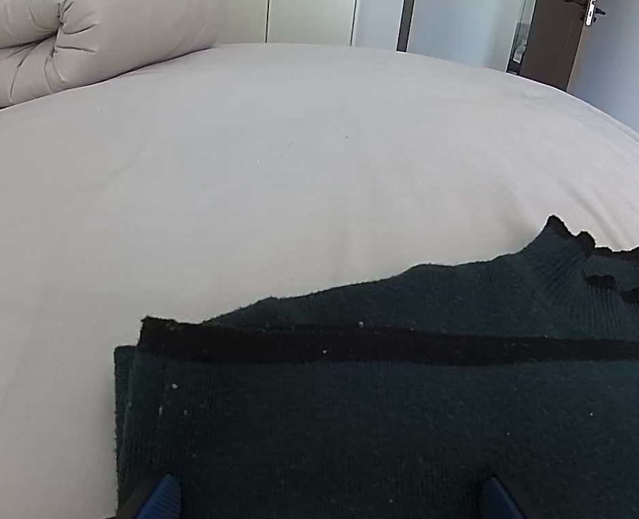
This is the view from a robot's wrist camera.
> Distance of the surface at <370, 253> from the lens, in inches? Number only.
7.8
> The white bed at <190, 196> is how far from the camera, in inches? Number only. It may not be in the frame, in which case answer "NOT_FOUND".
9.4
> Where in the image do you see the dark green sweater, and how far from the camera (in inches)? It may not be in the frame, in which case answer "NOT_FOUND".
<464, 470>, 4.0 inches
> Estimate how far from the lens the surface at <355, 93> is. Answer in inches. Number only.
20.2
